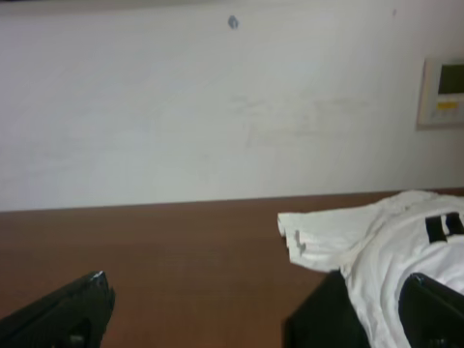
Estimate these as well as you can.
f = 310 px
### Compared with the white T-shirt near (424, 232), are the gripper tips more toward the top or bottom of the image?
The gripper tips are nearer the bottom of the image than the white T-shirt near (424, 232).

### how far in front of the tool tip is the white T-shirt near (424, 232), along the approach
Close to 12.0 inches.

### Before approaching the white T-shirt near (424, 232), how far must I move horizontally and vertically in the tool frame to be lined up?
Move the gripper 9.6 inches to the right and 7.7 inches down.

